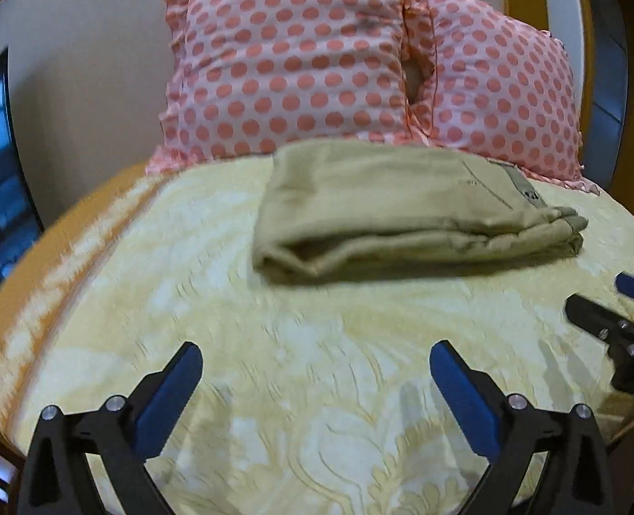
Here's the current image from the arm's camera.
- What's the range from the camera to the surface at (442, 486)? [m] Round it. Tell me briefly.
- Somewhere near 0.08 m.
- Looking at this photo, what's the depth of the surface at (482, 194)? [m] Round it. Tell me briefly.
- Close to 0.25 m.
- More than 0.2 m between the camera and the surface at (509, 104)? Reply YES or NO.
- YES
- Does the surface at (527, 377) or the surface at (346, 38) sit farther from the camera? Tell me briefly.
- I think the surface at (346, 38).
